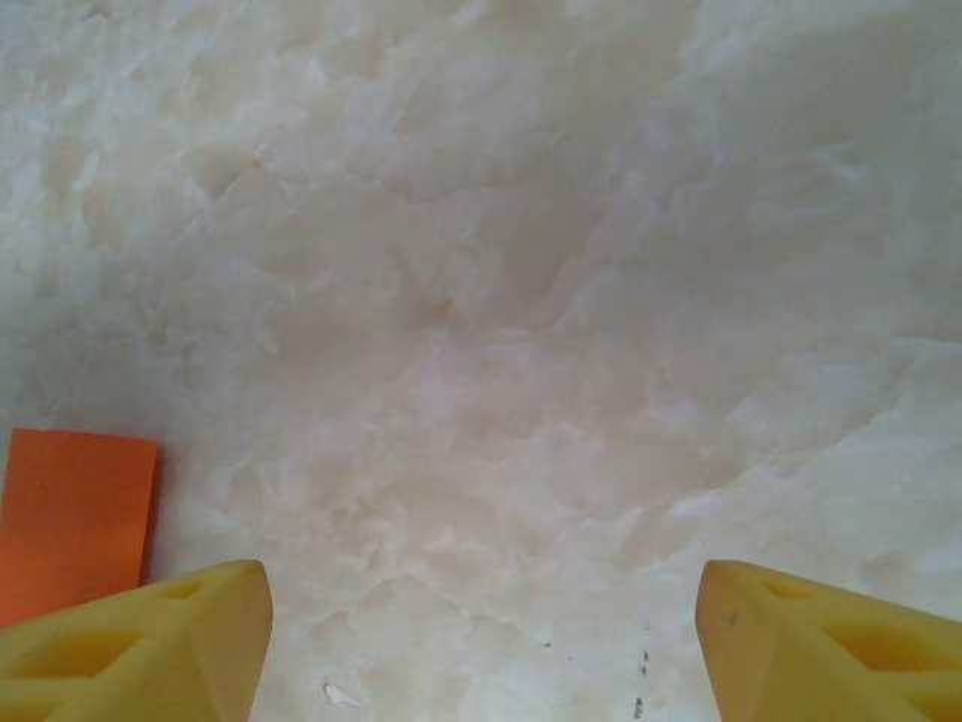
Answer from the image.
Would you say the orange sheet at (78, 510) is left or right of the gripper? Left
Could you estimate how far the orange sheet is from the camera? Report lengths in cm. 27.5 cm
